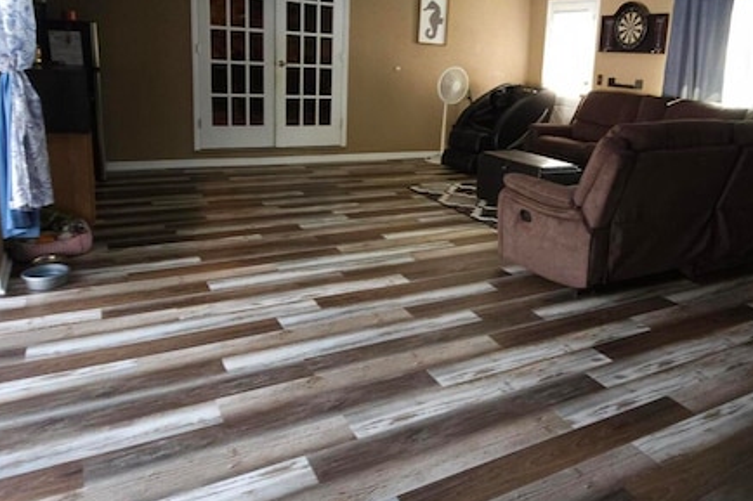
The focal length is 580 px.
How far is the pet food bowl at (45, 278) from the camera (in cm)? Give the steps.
Edge pixels: (19, 276), (70, 275)
Physical size ≈ 26.8 cm
Apparent size = √((70 − 19)² + (276 − 275)²) = 51 px
Depth = focal length × physical size ÷ apparent size = 580 × 26.8 ÷ 51 = 304.8 cm
